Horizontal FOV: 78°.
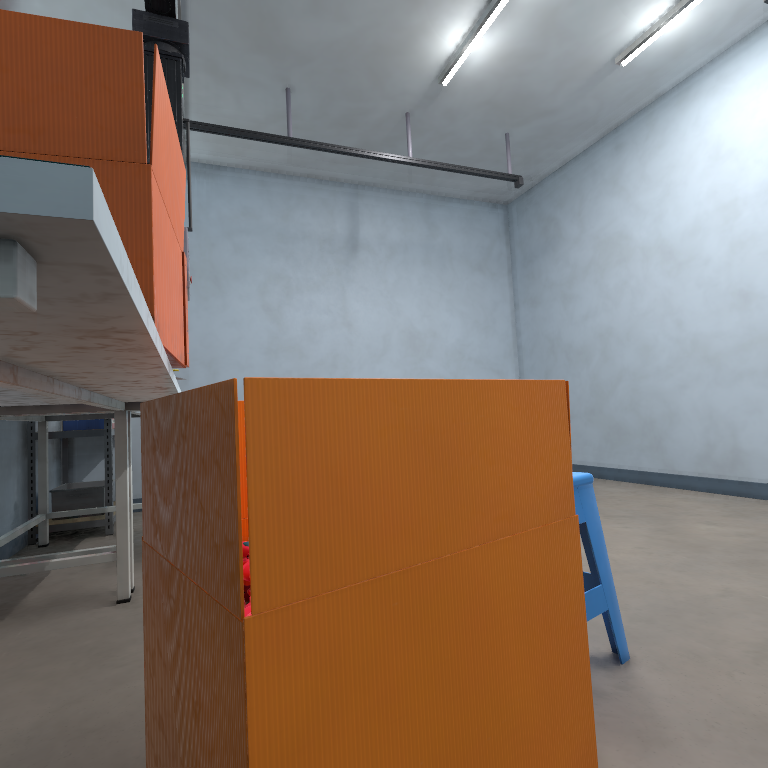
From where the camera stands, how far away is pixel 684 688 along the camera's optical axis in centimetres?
102.8

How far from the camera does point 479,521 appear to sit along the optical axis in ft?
2.22

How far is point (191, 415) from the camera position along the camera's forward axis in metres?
0.60

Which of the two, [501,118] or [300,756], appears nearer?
[300,756]

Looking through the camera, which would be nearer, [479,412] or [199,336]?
[479,412]

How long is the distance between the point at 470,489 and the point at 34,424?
296.9cm

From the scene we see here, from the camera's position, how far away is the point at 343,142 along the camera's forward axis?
12.412ft

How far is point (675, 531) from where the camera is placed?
7.434 ft

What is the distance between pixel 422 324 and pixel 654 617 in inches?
137.33

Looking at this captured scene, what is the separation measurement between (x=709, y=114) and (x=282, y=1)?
2727 millimetres

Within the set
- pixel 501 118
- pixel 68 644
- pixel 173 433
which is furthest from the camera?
pixel 501 118

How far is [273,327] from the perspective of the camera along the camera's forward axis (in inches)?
160.47

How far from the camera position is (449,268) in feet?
15.65

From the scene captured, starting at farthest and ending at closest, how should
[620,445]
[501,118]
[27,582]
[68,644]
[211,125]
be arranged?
[620,445] → [501,118] → [211,125] → [27,582] → [68,644]

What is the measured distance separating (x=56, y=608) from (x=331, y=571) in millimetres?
1713

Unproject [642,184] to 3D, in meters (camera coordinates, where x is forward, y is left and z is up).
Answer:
(3.571, -1.936, 1.494)

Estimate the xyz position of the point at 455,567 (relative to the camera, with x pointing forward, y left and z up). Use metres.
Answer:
(0.641, -0.096, -0.247)

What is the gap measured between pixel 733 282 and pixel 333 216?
3117 mm

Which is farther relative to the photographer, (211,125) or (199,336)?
(199,336)

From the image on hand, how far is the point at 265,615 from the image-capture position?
0.48 metres

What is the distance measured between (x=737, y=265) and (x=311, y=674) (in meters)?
3.51

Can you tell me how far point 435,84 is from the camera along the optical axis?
3.17 metres

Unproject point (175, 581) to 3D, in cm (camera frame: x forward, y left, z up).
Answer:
(66.3, 29.0, -27.5)
